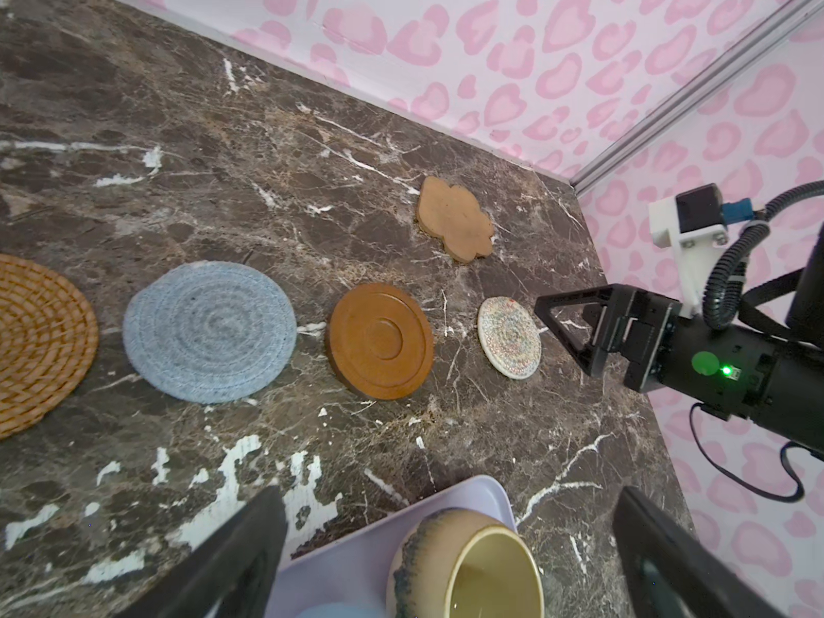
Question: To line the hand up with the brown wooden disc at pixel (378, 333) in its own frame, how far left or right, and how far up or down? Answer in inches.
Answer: left by 2.5 in, down by 3.3 in

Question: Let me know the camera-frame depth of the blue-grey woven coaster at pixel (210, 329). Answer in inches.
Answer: 10.1 in

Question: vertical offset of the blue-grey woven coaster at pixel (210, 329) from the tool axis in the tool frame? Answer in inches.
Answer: down by 1.6 in

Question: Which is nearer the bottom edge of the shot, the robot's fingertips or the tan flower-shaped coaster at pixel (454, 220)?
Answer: the robot's fingertips

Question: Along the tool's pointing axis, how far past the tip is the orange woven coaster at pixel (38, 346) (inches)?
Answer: 4.5 in

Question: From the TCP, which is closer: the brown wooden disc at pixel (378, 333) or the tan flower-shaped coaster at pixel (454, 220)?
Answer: the brown wooden disc

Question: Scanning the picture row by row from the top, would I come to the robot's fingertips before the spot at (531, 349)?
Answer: no

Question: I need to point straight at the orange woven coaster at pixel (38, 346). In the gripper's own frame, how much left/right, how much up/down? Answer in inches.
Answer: left by 9.5 in, down by 0.9 in

